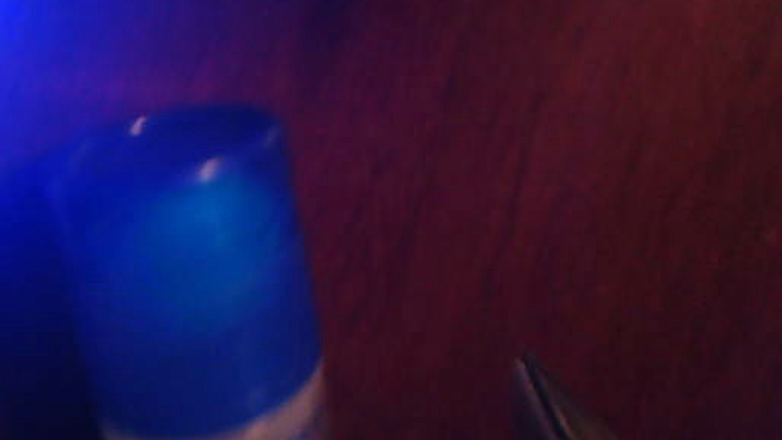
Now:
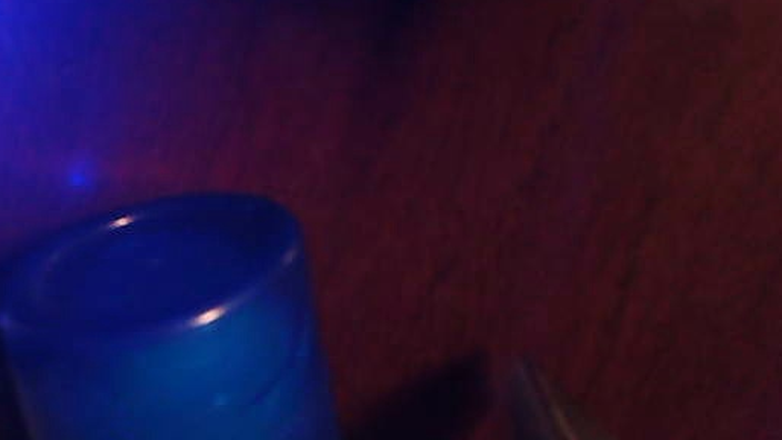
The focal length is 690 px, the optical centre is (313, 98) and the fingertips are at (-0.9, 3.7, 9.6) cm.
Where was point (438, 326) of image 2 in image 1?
[378, 214]
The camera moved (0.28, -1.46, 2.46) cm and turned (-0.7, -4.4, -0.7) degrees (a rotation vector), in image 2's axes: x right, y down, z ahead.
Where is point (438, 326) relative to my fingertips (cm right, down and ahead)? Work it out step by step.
In image 1: (378, 214)
Lens distortion: small
With the camera's turn undone = (378, 214) rotated by (0.7, 4.4, 0.7) degrees = (430, 208)
Shift in y = 208 - 326 = -118 px
Pixels from centre = 208 - 98 = 110 px
Depth = (focal length × move down - pixels from centre × move ahead) / shift = (690 × (-1.46) - 110 × 2.46) / (-118) = (-1007.4 - 270.6) / (-118) = -1278 / (-118) = 10.8 cm
Right of the camera = (x - centre x) × depth / focal length = (438 - 313) × 10.8 / 690 = 2.0 cm
Down from the camera = (y - centre y) × depth / focal length = (326 - 98) × 10.8 / 690 = 3.6 cm
From the fingertips = (right, down, depth) - fingertips = (2.0, 3.6, 10.8) - (-0.9, 3.7, 9.6) = (2.9, -0.1, 1.2) cm
Between the fingers? maybe
